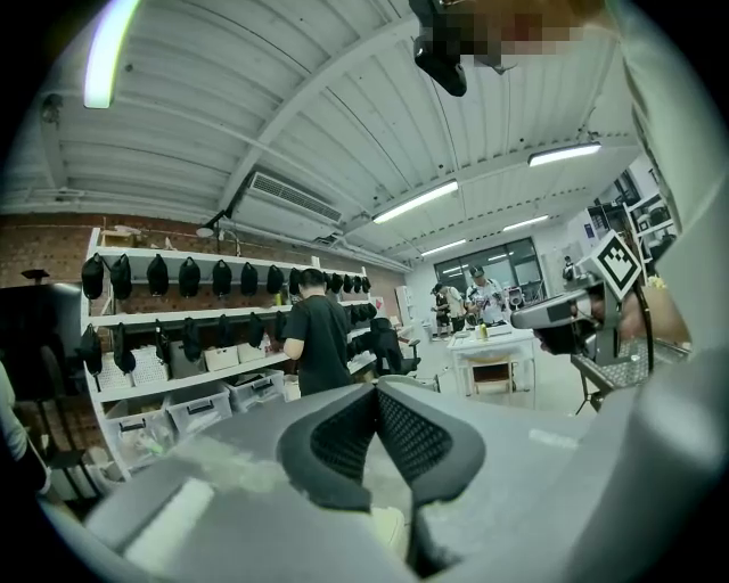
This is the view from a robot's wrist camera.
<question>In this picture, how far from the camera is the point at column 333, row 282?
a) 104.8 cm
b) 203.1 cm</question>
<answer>b</answer>
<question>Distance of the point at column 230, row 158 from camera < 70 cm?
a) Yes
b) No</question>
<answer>b</answer>
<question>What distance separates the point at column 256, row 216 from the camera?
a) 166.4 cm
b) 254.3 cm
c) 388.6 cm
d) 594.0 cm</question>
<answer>a</answer>
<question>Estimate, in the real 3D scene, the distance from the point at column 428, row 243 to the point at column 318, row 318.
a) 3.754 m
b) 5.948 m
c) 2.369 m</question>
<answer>a</answer>
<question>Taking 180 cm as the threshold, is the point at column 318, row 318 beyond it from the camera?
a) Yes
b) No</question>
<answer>b</answer>
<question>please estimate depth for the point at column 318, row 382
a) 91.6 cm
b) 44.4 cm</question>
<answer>a</answer>
